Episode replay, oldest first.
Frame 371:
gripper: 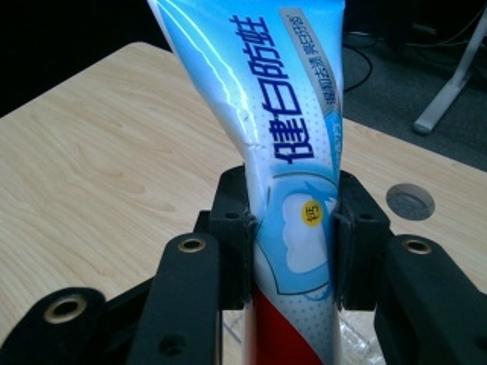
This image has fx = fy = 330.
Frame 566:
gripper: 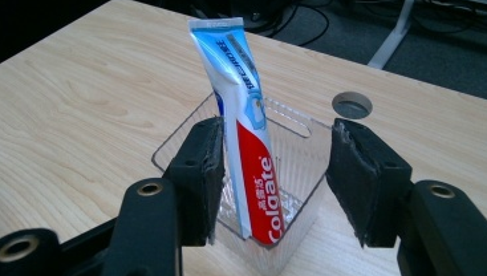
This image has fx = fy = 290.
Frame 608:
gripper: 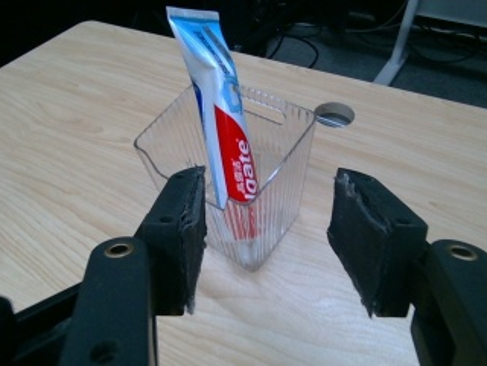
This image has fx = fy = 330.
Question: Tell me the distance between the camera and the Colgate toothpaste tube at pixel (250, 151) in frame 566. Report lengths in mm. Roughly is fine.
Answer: approximately 161 mm

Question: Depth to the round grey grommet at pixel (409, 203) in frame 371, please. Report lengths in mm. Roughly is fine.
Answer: approximately 345 mm

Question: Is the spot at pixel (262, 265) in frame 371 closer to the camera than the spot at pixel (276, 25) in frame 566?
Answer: yes

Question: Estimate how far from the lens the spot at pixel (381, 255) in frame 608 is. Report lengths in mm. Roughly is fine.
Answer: approximately 76 mm

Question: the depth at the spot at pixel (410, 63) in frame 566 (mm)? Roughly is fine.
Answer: approximately 1313 mm

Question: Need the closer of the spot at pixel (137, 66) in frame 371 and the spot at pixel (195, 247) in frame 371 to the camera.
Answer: the spot at pixel (195, 247) in frame 371

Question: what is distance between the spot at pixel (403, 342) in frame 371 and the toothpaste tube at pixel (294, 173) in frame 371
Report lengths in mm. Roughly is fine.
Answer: approximately 45 mm

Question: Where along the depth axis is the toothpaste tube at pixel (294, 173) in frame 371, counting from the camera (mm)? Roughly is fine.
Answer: approximately 85 mm

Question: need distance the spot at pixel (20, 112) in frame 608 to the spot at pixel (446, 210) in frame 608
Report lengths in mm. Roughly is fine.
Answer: approximately 550 mm

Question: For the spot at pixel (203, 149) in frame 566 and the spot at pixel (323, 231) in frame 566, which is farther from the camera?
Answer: the spot at pixel (323, 231) in frame 566

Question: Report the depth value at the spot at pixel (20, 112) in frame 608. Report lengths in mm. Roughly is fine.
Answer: approximately 469 mm

